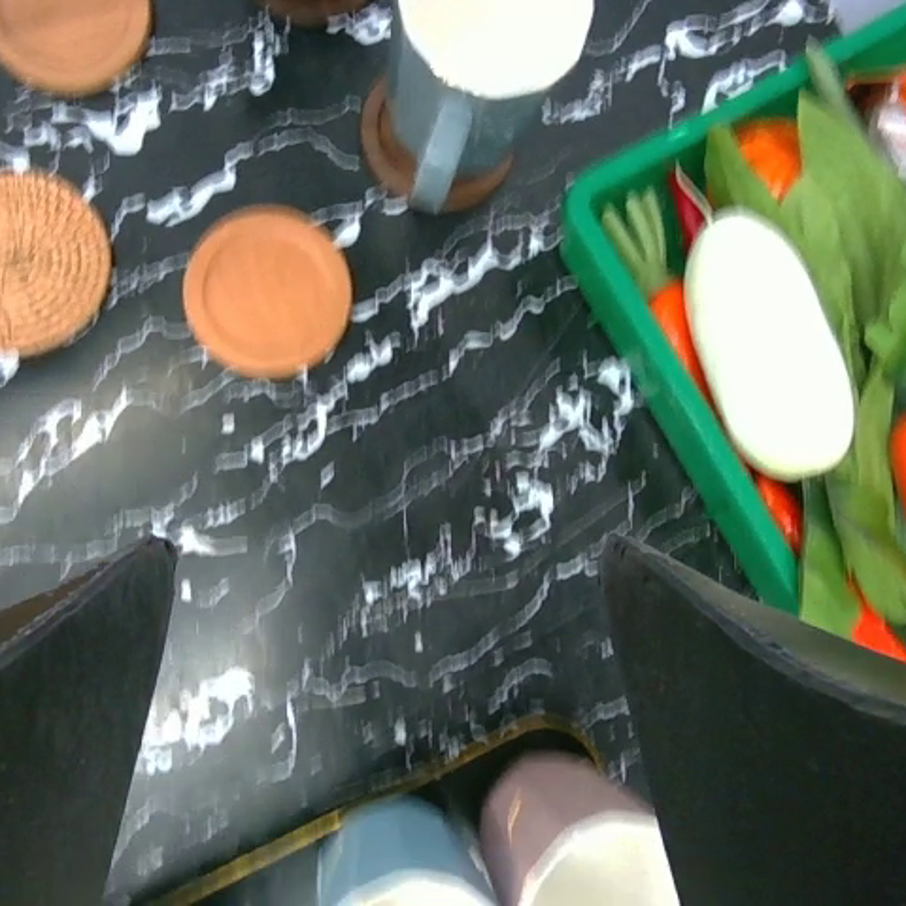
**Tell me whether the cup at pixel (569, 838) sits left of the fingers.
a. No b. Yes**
a.

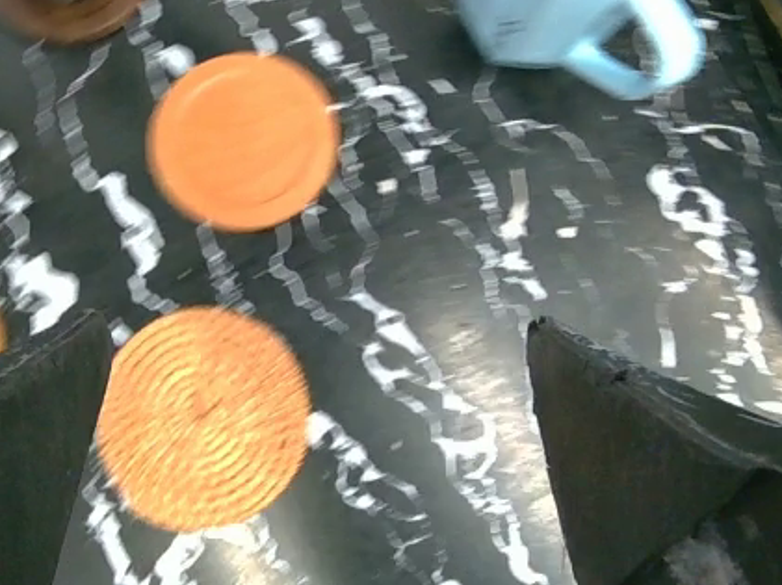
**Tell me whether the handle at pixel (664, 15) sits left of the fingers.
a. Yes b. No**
b.

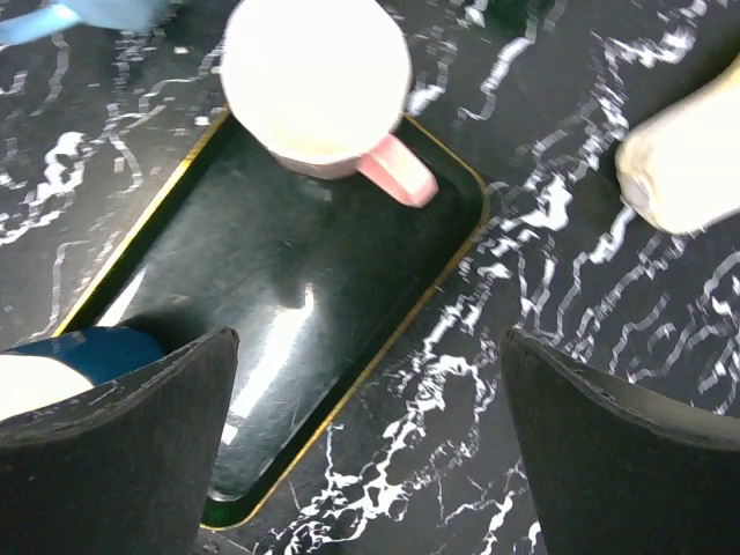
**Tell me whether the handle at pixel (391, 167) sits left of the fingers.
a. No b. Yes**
a.

